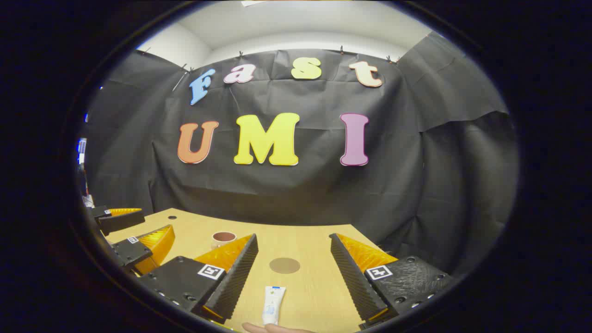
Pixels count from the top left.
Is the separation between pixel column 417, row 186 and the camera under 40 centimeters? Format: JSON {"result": false}
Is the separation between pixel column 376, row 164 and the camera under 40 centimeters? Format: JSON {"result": false}
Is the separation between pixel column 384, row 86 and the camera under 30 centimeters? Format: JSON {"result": false}
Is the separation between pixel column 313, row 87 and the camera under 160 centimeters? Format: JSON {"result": true}
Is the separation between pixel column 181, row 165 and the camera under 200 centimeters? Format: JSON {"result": true}
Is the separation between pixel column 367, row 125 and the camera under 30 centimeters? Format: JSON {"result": false}
